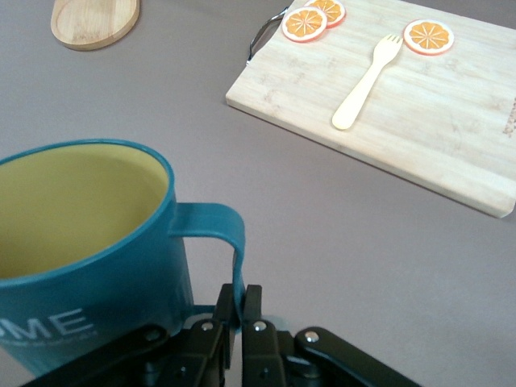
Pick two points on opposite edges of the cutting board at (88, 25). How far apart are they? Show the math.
Physical size: about 13.0 cm
Edges: (51, 25), (133, 25)
Size in pixels = 133 - 51 = 82 px
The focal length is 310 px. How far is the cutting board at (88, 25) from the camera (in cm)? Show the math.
Depth = focal length * physical size / size in pixels = 310 * 13.0 / 82 = 49.1 cm
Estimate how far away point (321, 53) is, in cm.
39.3
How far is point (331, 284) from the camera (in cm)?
30.6
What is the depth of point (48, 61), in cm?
46.2
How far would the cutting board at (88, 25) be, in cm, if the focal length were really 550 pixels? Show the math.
Depth = focal length * physical size / size in pixels = 550 * 13.0 / 82 = 87.2 cm
